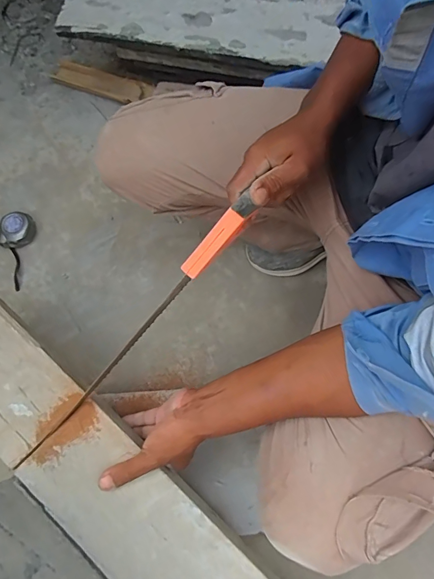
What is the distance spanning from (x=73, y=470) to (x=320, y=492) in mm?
276

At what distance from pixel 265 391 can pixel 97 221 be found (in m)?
0.54

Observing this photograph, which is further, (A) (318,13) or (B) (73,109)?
(B) (73,109)

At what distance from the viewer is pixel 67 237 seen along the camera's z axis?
2.571 feet

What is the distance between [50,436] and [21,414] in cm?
4.5

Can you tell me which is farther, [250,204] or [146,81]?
[146,81]

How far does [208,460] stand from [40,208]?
23.22 inches

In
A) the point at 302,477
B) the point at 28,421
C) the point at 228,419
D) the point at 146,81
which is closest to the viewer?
the point at 302,477

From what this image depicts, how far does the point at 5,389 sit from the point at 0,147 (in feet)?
2.00

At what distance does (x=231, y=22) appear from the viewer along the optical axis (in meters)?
0.73

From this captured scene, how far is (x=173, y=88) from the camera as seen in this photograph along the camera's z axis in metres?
0.81

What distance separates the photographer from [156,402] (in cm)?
60.8

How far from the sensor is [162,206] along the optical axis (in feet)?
1.80

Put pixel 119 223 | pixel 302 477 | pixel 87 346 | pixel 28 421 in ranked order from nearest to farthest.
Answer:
pixel 302 477
pixel 28 421
pixel 87 346
pixel 119 223

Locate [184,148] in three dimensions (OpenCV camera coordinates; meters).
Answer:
(-0.042, -0.182, 0.496)

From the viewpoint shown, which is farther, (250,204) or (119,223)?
(119,223)

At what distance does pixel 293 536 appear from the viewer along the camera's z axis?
1.236 feet

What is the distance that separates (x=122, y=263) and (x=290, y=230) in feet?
1.08

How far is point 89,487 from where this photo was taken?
457 millimetres

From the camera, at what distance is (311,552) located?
0.37 metres

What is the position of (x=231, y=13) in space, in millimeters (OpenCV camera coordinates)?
(29, -538, 740)

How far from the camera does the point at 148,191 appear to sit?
52.4 cm

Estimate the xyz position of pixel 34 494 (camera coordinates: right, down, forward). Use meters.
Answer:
(-0.206, 0.232, 0.457)
